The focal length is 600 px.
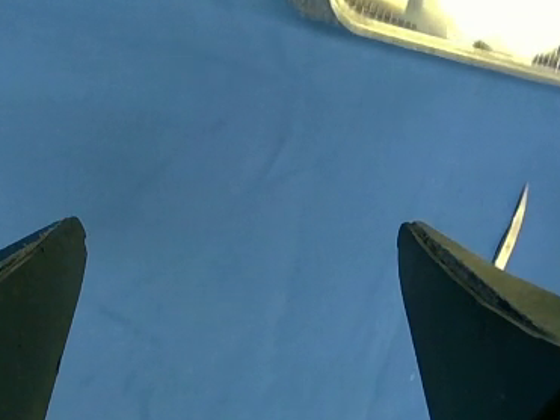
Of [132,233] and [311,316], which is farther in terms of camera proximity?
[311,316]

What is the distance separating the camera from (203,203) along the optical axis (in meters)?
0.342

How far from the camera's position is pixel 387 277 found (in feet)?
1.360

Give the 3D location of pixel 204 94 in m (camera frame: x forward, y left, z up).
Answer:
(0.320, 0.041, 0.063)

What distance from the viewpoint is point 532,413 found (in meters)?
0.080

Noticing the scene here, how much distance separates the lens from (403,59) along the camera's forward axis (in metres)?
0.360

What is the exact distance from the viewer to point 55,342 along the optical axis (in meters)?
0.130

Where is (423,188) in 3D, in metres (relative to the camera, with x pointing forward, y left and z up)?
(0.400, -0.096, 0.015)

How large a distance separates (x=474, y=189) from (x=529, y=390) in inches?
13.98

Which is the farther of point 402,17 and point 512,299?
point 402,17

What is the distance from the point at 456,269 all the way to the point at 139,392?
30.2 cm

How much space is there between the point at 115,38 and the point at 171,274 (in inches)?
5.44

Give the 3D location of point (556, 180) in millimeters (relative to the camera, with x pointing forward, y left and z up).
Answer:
(446, -206, 22)

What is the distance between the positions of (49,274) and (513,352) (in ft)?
0.297

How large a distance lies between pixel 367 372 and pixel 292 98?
21.2cm

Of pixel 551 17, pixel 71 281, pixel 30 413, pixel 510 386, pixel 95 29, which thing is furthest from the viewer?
pixel 551 17

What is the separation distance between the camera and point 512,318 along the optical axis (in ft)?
0.288

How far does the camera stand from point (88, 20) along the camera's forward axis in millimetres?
283

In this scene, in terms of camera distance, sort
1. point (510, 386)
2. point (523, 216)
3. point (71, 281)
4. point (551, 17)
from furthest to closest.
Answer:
point (523, 216) > point (551, 17) > point (71, 281) > point (510, 386)

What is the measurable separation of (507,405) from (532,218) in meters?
0.395

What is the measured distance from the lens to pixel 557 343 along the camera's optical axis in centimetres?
7.6

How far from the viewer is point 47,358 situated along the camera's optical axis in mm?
125

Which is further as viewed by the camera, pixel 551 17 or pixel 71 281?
pixel 551 17
